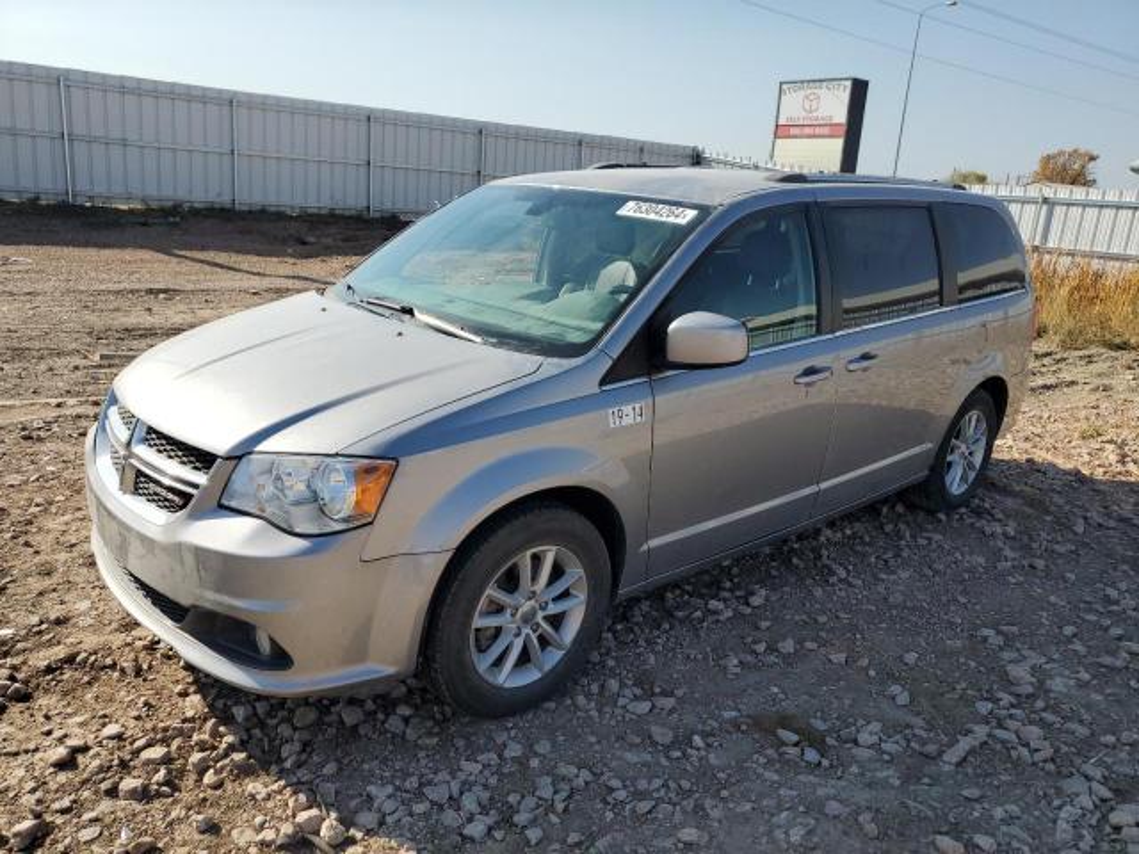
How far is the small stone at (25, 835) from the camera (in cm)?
273.8
